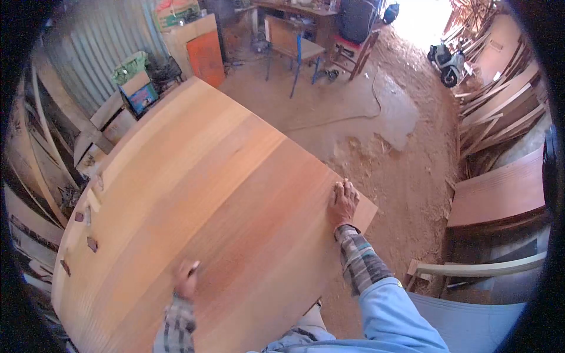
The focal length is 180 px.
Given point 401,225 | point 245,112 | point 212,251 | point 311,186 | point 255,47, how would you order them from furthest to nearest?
point 255,47, point 401,225, point 245,112, point 311,186, point 212,251

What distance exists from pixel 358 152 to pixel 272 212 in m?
1.30

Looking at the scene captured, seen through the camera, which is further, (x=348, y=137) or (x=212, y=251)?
(x=348, y=137)

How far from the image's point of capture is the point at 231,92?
1769 mm

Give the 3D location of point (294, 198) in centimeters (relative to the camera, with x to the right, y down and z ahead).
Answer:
(4.6, 8.9, 59.0)

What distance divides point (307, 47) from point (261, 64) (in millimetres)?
593

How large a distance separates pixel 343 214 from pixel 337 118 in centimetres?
144.0

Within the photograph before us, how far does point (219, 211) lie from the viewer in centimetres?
55.2

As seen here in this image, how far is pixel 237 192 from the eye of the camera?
0.58 m

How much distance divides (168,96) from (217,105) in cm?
31.3

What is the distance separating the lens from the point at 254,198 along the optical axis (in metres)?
0.58

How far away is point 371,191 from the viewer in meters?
1.45

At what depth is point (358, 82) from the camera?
2.03 meters

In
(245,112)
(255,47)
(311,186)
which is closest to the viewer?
(311,186)

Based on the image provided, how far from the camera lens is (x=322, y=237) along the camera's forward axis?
21.44 inches

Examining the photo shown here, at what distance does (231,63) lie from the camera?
173.4 cm

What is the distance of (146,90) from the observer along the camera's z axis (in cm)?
119.0

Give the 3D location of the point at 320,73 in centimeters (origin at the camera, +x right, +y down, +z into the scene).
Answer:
(49.9, -122.3, 196.2)

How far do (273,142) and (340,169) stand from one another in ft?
3.37

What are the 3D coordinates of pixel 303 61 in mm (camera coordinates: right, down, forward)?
(272, -1286, 1817)

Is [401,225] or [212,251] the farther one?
[401,225]

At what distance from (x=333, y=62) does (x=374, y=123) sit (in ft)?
3.34
